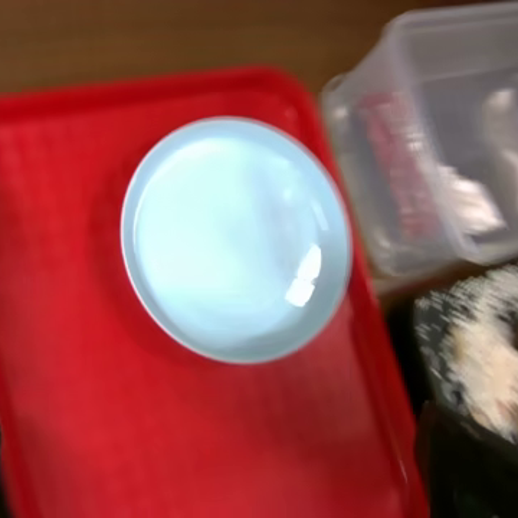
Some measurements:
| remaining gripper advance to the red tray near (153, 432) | 16.6 centimeters. |
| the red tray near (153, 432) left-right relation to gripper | Left. |
